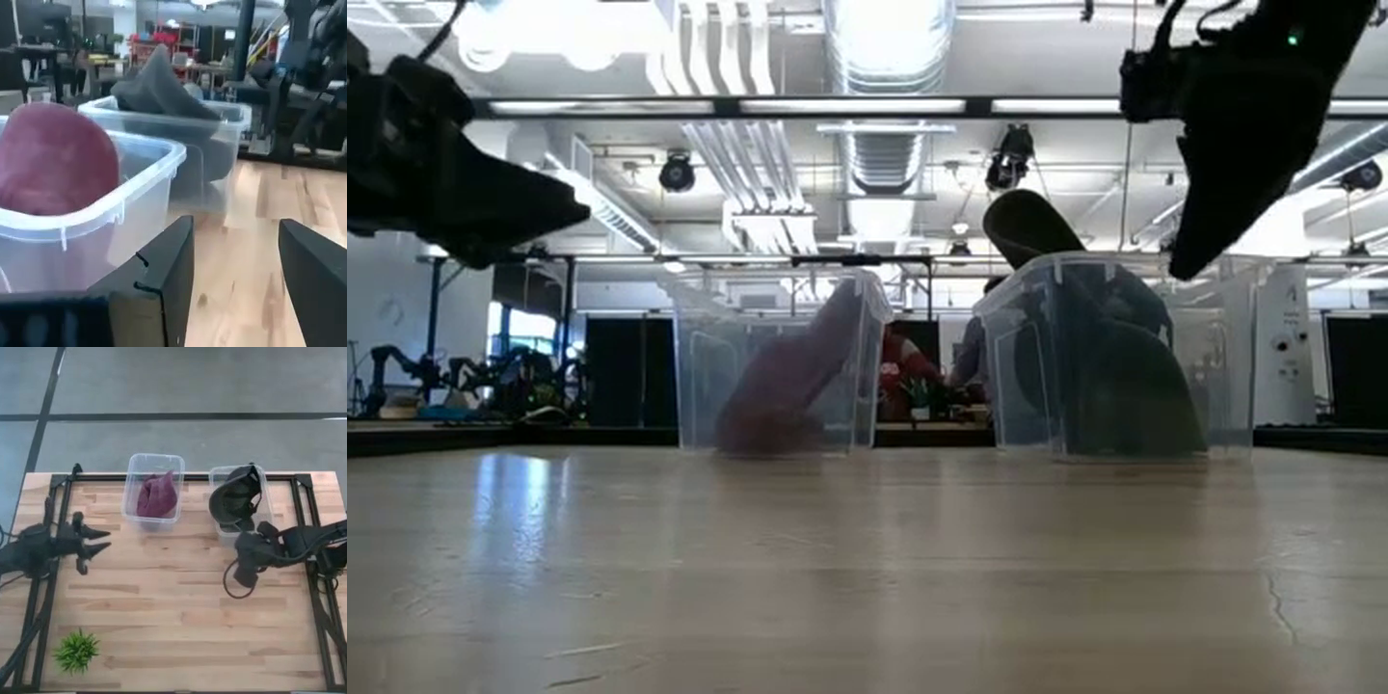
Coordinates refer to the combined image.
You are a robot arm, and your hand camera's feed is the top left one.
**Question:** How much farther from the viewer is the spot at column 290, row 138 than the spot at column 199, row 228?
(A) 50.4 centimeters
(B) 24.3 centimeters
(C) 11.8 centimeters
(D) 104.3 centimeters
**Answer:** (B) 24.3 centimeters

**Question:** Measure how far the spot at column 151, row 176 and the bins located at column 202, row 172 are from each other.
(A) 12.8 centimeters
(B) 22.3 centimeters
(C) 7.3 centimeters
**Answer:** (B) 22.3 centimeters

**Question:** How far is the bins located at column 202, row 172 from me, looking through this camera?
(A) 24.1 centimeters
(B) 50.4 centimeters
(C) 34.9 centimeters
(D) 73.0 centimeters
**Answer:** (B) 50.4 centimeters

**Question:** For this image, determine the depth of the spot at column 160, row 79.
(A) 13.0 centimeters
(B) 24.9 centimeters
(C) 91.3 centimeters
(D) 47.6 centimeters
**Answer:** (D) 47.6 centimeters

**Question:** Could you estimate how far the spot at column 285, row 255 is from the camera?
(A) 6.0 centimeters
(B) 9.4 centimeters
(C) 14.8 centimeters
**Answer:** (B) 9.4 centimeters

